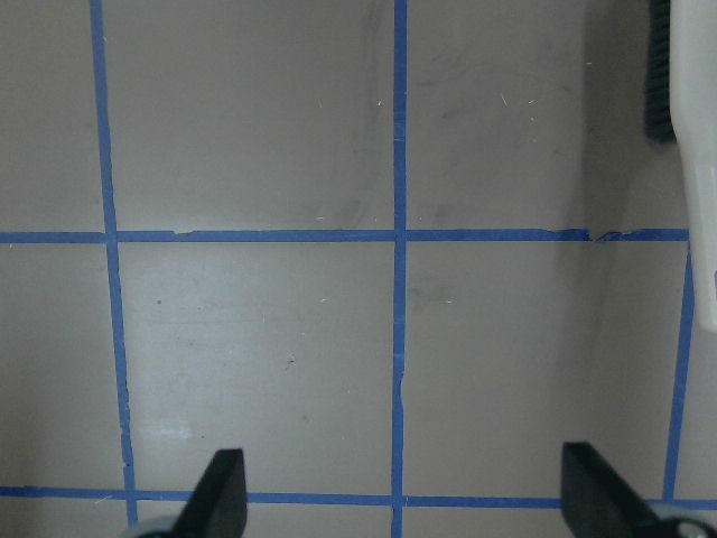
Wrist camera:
I need to center on the brush handle seen at [692, 17]. Shift left or right? Right
Using the camera on the wrist, should the hand be nudged up or down to point right at the brush handle seen at [692, 17]? Up
if the hand moves 4 inches straight ahead, does it still fall short of the brush handle seen at [692, 17] Yes
